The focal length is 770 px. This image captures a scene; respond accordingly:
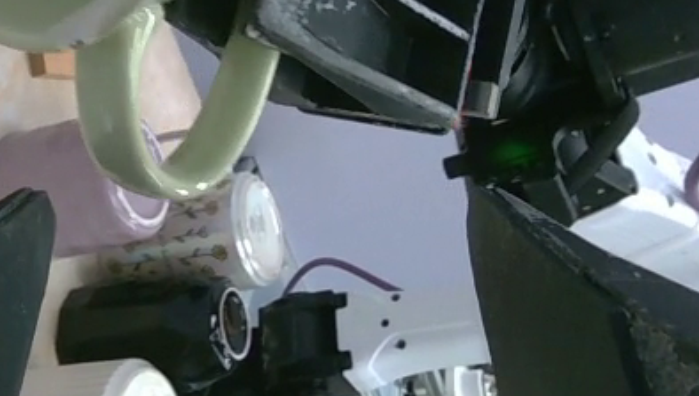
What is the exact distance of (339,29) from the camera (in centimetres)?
16.9

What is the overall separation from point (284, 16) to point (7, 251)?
0.223 ft

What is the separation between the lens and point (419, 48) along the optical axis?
0.661 ft

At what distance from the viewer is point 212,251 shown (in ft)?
1.79

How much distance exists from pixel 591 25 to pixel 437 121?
0.353 feet

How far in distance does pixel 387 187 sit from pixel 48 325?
0.49 metres

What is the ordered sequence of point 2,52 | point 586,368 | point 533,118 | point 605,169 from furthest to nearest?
point 2,52 → point 605,169 → point 533,118 → point 586,368

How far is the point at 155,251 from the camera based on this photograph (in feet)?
1.83

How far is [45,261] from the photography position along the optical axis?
0.14 m

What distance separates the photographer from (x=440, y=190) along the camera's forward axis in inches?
35.88

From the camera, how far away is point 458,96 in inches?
7.99

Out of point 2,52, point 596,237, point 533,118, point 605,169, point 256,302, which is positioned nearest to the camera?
point 533,118

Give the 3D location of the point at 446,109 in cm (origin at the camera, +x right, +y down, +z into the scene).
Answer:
(2.4, -2.3, 20.1)

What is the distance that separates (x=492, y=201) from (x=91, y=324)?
42.1 centimetres

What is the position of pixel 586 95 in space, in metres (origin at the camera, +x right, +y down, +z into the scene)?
(0.096, -0.043, 0.324)

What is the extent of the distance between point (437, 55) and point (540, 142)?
0.447ft

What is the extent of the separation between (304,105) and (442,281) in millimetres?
781

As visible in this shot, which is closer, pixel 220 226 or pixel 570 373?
pixel 570 373

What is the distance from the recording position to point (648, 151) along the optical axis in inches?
15.59

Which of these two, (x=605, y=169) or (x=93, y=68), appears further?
(x=605, y=169)

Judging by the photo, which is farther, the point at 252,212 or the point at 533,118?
the point at 252,212

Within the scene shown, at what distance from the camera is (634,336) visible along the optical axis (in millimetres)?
90

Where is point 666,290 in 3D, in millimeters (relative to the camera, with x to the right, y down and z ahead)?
(39, 11, 101)
